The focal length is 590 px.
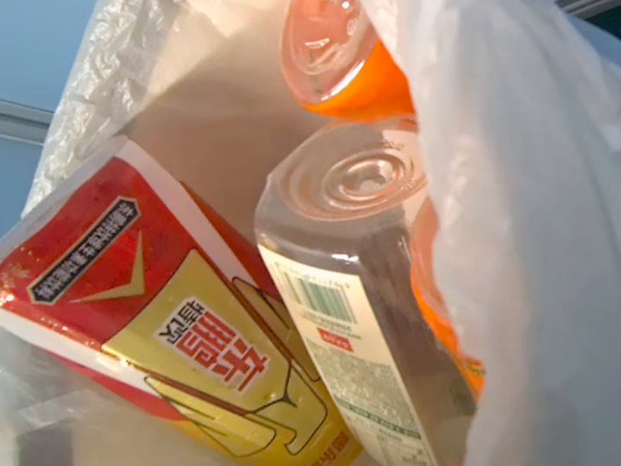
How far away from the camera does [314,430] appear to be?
224 mm

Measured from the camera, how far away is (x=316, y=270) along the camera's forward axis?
0.155 m

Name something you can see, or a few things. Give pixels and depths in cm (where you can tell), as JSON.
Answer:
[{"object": "clear barcoded bottle", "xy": [354, 318]}, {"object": "red-and-gold labelled bottle", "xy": [181, 327], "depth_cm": 21.7}, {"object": "orange bottle", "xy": [334, 45]}, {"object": "clear bag", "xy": [607, 281]}]

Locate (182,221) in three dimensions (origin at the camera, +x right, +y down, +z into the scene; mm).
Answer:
(-39, -4, 222)

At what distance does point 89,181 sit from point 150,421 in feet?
0.318

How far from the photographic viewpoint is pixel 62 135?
26.1 centimetres

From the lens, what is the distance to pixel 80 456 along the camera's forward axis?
26.2 centimetres

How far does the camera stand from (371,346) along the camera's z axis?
0.509 feet

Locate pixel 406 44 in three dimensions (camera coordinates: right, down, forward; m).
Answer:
(0.015, -0.027, 0.088)

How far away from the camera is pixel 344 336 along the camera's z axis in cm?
16.1

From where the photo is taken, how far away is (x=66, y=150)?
260 mm

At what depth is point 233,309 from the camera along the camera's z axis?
0.220 metres
